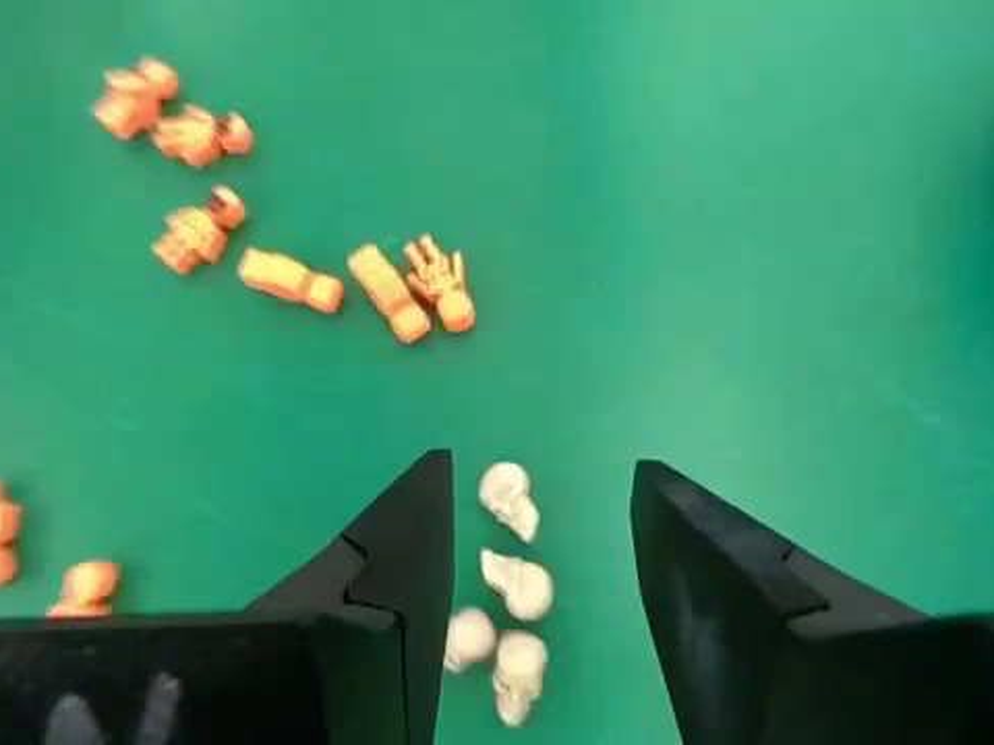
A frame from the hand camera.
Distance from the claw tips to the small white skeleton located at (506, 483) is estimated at 0.109 metres.
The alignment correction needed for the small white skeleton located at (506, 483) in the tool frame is 0.001 metres to the left and 0.053 metres down.
